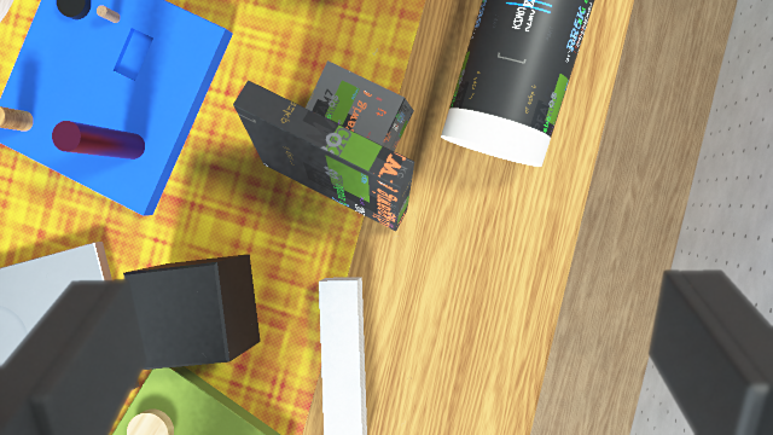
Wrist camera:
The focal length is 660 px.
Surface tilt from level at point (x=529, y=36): 3°
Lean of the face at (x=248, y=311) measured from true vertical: 0°
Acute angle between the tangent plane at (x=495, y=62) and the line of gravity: 67°
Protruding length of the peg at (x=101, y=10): 1.5 centimetres
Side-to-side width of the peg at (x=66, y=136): 1.6 centimetres
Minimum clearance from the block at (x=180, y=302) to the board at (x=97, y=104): 3.1 centimetres
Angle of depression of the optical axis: 82°
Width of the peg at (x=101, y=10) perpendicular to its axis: 0.6 centimetres
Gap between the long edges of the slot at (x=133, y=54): 1.5 centimetres
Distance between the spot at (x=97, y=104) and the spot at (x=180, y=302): 13.7 centimetres
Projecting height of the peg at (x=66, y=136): 6.5 centimetres
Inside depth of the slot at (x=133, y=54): 0.4 centimetres
